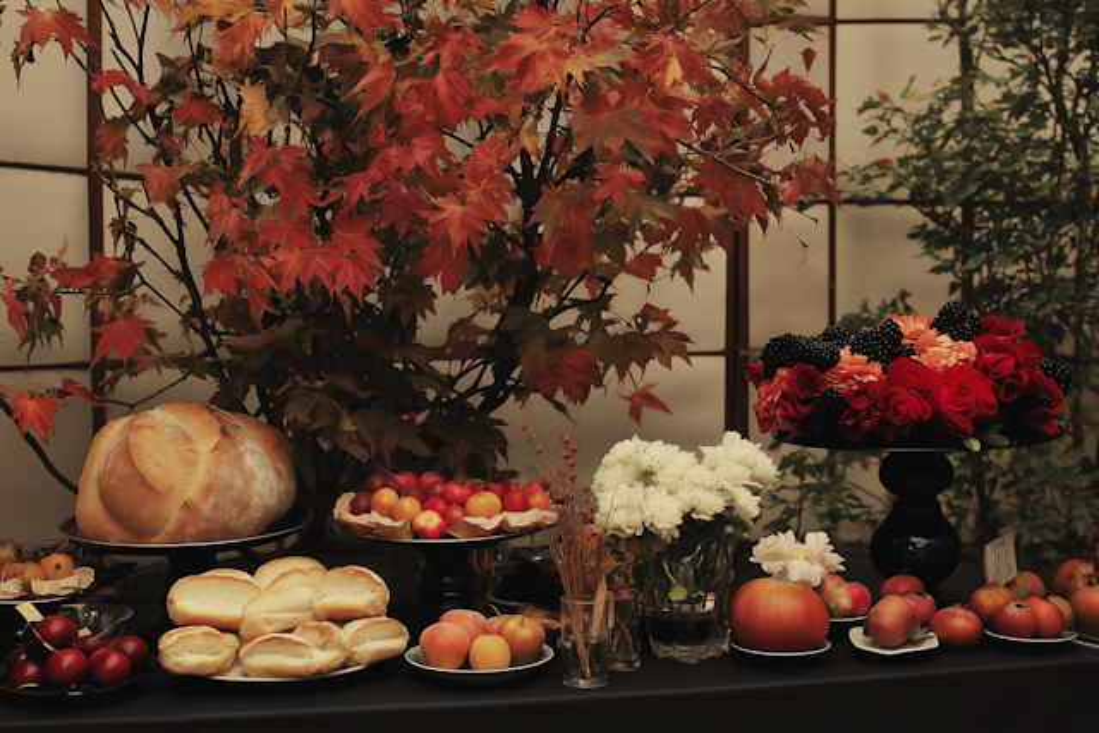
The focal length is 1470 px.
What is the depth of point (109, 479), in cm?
186.8
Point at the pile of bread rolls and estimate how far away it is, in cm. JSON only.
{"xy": [280, 620], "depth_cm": 173.7}
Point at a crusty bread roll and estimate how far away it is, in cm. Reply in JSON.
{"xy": [184, 478], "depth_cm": 186.0}
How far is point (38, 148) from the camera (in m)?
2.388
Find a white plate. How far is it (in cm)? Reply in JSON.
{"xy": [244, 677], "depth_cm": 169.1}
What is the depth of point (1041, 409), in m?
1.923
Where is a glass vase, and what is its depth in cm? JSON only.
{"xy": [691, 593], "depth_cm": 180.9}
